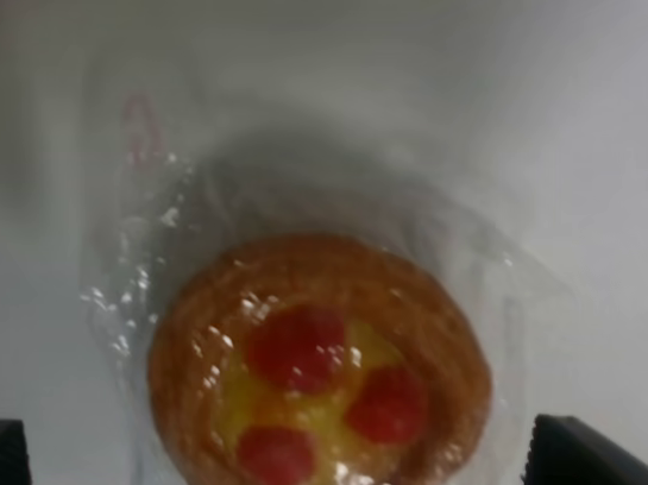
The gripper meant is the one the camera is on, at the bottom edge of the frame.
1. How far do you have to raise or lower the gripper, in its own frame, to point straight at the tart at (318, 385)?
Up: 0.1 cm
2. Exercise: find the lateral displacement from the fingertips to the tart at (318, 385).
Right: 0.8 cm
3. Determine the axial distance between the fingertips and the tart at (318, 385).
Roughly 2.4 cm
